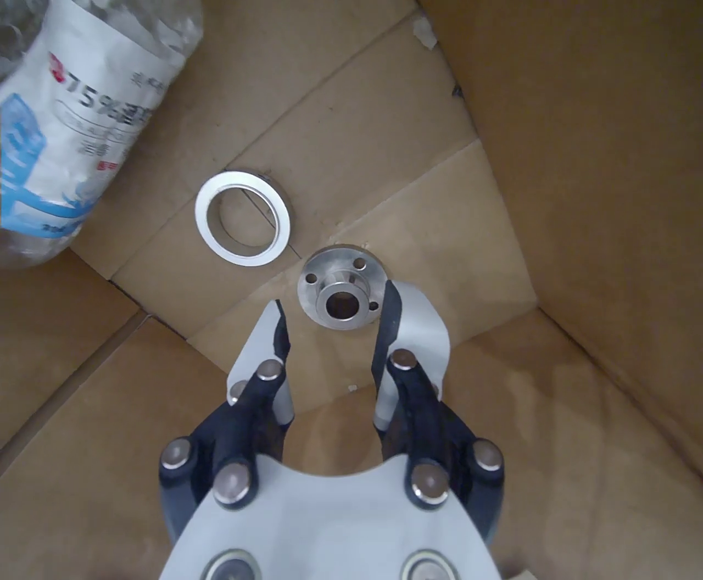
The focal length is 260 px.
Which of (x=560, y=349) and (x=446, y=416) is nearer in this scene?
(x=446, y=416)

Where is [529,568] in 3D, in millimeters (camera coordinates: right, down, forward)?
(74, 104, 89)

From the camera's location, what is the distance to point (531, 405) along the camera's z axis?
132 mm

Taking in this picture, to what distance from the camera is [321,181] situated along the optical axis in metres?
0.138

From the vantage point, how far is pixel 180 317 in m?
0.189

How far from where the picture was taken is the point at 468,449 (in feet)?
0.222

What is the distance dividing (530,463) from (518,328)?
0.083 m

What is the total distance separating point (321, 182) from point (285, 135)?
0.028 metres

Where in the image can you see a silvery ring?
(241,218)

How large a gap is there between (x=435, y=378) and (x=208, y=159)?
14.6 cm

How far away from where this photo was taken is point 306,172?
0.136 metres

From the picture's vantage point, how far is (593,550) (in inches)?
3.15

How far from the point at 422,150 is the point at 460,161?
21mm

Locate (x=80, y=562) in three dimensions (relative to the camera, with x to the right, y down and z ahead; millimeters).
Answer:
(-106, 112, 96)

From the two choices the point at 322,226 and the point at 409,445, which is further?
the point at 322,226

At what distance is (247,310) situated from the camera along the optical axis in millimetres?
184

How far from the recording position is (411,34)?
104mm
